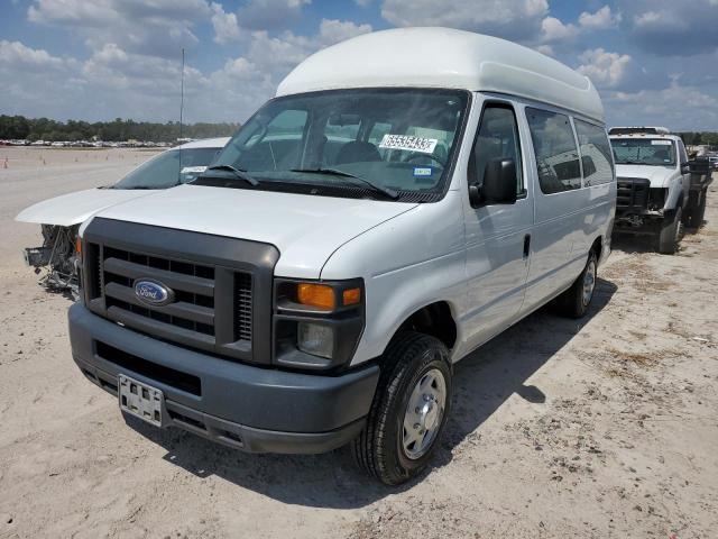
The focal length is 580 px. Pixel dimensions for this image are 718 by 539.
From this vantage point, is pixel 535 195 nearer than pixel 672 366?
Yes

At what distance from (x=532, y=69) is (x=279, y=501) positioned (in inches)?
143

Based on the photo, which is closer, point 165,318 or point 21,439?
point 165,318

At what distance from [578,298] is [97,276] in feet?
16.1

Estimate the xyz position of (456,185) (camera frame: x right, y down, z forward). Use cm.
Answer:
(56, -48, 332)

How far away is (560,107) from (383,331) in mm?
3260

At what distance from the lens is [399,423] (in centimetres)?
305

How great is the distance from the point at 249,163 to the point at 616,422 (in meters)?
3.14

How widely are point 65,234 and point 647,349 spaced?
20.6 ft

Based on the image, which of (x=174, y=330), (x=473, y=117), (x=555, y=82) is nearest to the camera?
(x=174, y=330)

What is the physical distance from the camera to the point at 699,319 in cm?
664

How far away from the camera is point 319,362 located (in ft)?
8.61

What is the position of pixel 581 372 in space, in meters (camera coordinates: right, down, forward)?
(1.94, 0.89, 5.04)

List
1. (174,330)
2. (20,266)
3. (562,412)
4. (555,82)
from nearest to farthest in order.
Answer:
(174,330)
(562,412)
(555,82)
(20,266)

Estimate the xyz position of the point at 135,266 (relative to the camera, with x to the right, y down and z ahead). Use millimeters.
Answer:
(-1161, -15, 3006)

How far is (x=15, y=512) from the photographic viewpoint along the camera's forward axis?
293 centimetres

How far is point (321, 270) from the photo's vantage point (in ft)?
8.30

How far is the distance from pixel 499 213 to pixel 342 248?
1540 mm

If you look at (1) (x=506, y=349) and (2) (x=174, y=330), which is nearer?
(2) (x=174, y=330)

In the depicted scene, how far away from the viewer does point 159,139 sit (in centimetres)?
515

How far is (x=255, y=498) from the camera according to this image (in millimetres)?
3135

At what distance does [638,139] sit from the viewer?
11.8m

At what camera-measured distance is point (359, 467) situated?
10.5ft
